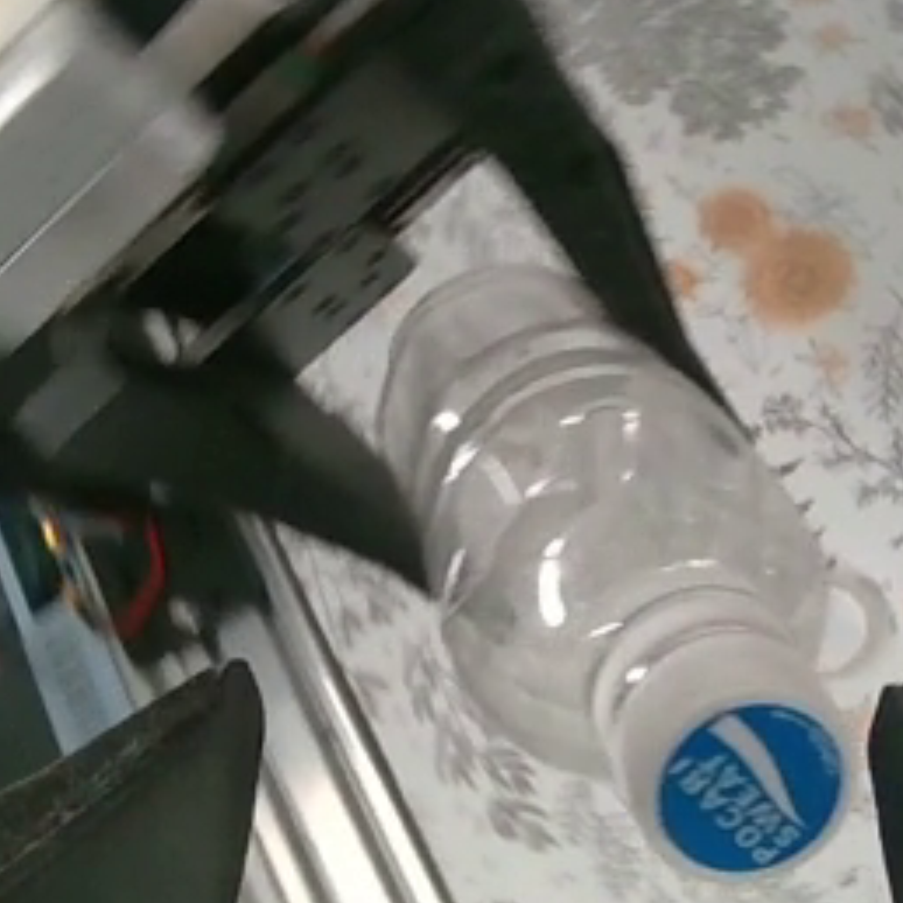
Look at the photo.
Q1. Right or left? Which way must the bottle be moved for it to appear horizontally centred in the photo?
Options: left | right
A1. left

Q2. Is the white cap @ <729, 757> narrower than 6 centimetres or not?
Options: Yes | No
A2. Yes

Q3. Toward the bottle @ <635, 586>, how far does the white cap @ <729, 757> need to go in each camera direction: left/right, up/down, forward/back?
Options: 1 centimetre to the left, 2 centimetres up, 3 centimetres forward | 1 centimetre to the left, 2 centimetres down, 3 centimetres forward
A3. 1 centimetre to the left, 2 centimetres up, 3 centimetres forward

